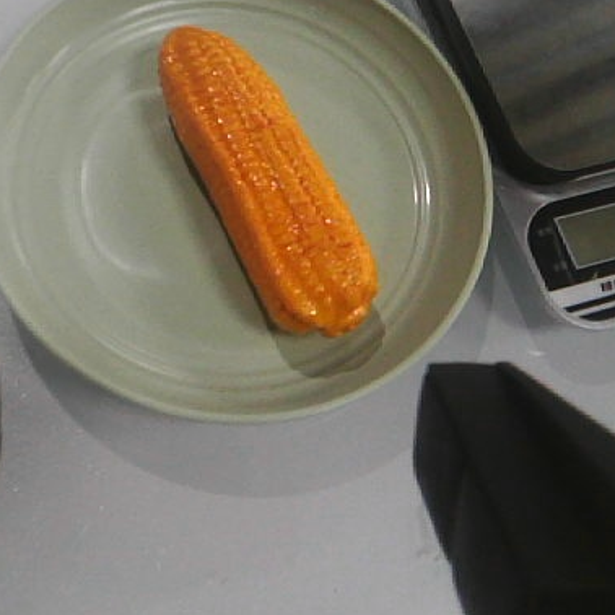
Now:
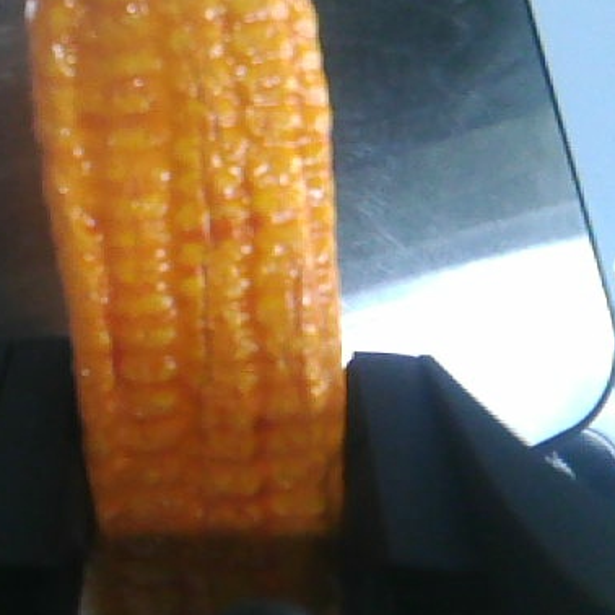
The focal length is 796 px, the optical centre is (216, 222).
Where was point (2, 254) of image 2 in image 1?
[475, 20]
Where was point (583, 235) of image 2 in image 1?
out of view
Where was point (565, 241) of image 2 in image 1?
out of view
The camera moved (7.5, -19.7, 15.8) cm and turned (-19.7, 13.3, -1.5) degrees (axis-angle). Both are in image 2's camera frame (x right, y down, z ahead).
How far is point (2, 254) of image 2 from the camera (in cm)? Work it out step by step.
Match in image 1: (475, 20)
Lens distortion: small
With the camera's turn undone = (475, 20) rotated by (19.7, -13.3, 1.5) degrees = (314, -288)
Parallax in y = -288 - 254 = -542 px
Pixels from centre = -288 - 222 = -510 px
Depth = (focal length * move down - pixels from centre * move ahead) / parallax = (796 * (-19.7) - (-510) * 15.8) / (-542) = (-15681.2 - (-8058)) / (-542) = -7623.2 / (-542) = 14.1 cm
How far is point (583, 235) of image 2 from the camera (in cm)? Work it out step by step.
Match in image 1: out of view, so can't triangulate
Depth: about 18.6 cm
